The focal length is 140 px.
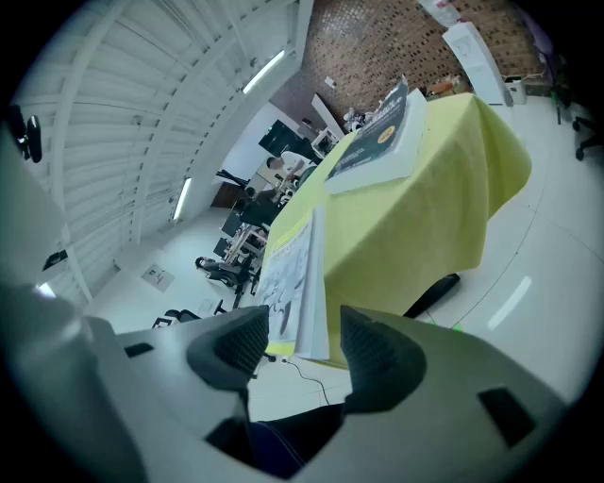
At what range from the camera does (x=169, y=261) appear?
8.421 ft

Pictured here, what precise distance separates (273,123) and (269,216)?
7673 millimetres

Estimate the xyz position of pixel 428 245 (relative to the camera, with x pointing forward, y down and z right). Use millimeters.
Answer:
(185, 10, 204)

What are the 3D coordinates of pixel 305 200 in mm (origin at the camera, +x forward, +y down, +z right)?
(490, -138, 12)

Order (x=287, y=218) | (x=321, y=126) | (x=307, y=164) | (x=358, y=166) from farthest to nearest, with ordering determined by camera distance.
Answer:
(x=321, y=126) > (x=307, y=164) > (x=287, y=218) > (x=358, y=166)

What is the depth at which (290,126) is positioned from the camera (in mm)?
6884

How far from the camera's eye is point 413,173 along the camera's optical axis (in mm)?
144

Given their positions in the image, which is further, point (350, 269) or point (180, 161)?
point (180, 161)

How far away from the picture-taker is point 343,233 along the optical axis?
0.685 feet

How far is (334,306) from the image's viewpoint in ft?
0.690

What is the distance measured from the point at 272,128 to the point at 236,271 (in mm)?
8234

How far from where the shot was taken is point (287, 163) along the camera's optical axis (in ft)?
7.352

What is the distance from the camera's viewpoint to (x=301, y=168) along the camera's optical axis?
2.224 m

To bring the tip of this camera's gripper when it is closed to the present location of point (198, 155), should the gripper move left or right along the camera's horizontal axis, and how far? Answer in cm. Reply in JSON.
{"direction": "left", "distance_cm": 257.1}

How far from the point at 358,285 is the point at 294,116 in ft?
28.127

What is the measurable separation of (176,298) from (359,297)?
3.407 metres

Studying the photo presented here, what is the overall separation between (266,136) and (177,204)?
22.018 ft

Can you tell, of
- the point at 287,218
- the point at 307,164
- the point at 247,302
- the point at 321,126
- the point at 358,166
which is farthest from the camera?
the point at 321,126

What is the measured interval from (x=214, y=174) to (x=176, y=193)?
131.6 centimetres

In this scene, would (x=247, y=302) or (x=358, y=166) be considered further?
(x=247, y=302)

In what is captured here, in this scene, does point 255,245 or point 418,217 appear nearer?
point 418,217

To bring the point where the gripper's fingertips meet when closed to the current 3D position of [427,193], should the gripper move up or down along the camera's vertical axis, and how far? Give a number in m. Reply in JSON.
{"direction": "up", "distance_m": 0.113}

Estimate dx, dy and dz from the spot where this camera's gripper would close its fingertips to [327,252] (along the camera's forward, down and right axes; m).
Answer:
(0.110, -0.034, 0.047)

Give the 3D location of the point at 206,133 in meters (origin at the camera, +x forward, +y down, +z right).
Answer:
(2.513, -2.492, -2.237)

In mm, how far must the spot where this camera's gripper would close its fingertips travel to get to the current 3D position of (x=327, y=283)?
95

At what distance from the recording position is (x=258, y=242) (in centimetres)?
410.1

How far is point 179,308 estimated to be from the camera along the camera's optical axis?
2098 mm
